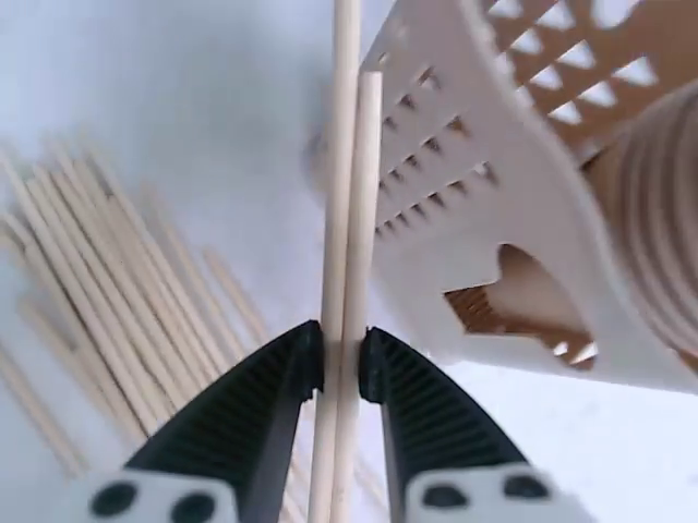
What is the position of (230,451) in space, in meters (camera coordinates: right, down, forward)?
(-0.022, 0.033, 0.085)

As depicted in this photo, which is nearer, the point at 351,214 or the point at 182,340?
the point at 351,214

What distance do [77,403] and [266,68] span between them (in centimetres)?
18.0

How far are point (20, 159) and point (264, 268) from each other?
115 millimetres

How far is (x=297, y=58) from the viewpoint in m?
0.251

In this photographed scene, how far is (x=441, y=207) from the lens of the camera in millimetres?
181

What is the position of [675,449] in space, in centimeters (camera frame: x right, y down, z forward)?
(19.7, 11.7, 30.7)

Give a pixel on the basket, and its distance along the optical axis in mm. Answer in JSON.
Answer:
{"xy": [435, 262], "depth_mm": 207}

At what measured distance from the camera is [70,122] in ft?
0.724

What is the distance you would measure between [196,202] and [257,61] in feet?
0.252

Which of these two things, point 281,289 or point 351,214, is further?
point 281,289

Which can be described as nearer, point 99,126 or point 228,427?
point 228,427

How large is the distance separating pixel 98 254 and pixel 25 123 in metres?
0.064

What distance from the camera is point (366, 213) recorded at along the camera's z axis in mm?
126

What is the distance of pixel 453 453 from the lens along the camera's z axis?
3.38 inches

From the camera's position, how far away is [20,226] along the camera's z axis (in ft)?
0.699

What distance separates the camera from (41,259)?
216 millimetres

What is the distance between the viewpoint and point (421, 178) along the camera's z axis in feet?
0.594
